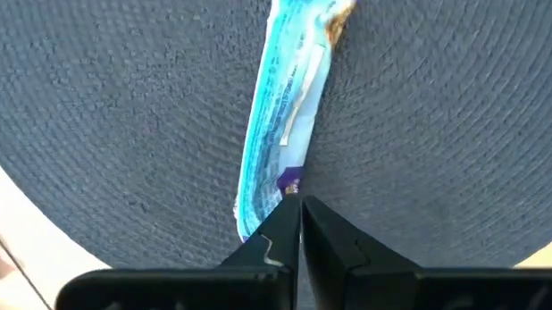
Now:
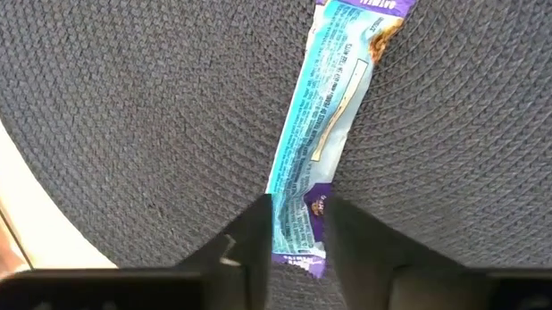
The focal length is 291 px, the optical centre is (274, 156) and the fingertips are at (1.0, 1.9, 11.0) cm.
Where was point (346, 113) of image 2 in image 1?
[309, 97]
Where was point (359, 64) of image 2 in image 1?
[316, 49]
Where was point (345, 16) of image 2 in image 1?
[299, 2]
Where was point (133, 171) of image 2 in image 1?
[111, 170]
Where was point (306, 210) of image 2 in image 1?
[280, 195]
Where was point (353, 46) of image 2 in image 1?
[308, 31]
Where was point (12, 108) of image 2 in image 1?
out of view
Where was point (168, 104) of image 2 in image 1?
[139, 102]
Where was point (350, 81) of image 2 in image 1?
[309, 66]
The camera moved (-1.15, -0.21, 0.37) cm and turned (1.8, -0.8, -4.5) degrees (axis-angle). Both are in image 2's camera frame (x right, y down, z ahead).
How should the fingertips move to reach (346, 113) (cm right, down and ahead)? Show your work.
Match in image 1: (309, 97)
Lens distortion: small
With the camera's turn undone = (309, 97) rotated by (-1.8, 0.8, 4.5) degrees = (317, 109)
Shift in x = 317 − 346 = -29 px
Pixels from centre = 317 − 274 = 43 px
Depth = (focal length × move right − pixels from centre × move ahead) ÷ shift = (291 × (-1.15) − 43 × 0.37) ÷ (-29) = (-334.65 − 15.91) ÷ (-29) = -350.56 ÷ (-29) = 12.1 cm
Right of the camera = (x − centre x) × depth ÷ focal length = (346 − 274) × 12.1 ÷ 291 = 3.0 cm
Down from the camera = (y − centre y) × depth ÷ focal length = (113 − 156) × 12.1 ÷ 291 = -1.8 cm
Offset = (right, down, depth) − fingertips = (3.0, -1.8, 12.1) − (1.0, 1.9, 11.0) = (2.0, -3.7, 1.1) cm
Between the fingers? no
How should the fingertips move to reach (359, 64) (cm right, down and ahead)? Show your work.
Match in image 1: (316, 49)
Lens distortion: small
With the camera's turn undone = (316, 49) rotated by (-1.8, 0.8, 4.5) degrees = (328, 63)
Shift in x = 328 − 359 = -31 px
Pixels from centre = 328 − 274 = 54 px
Depth = (focal length × move right − pixels from centre × move ahead) ÷ shift = (291 × (-1.15) − 54 × 0.37) ÷ (-31) = (-334.65 − 19.98) ÷ (-31) = -354.63 ÷ (-31) = 11.4 cm
Right of the camera = (x − centre x) × depth ÷ focal length = (359 − 274) × 11.4 ÷ 291 = 3.3 cm
Down from the camera = (y − centre y) × depth ÷ focal length = (64 − 156) × 11.4 ÷ 291 = -3.6 cm
Offset = (right, down, depth) − fingertips = (3.3, -3.6, 11.4) − (1.0, 1.9, 11.0) = (2.3, -5.5, 0.4) cm
Between the fingers? no
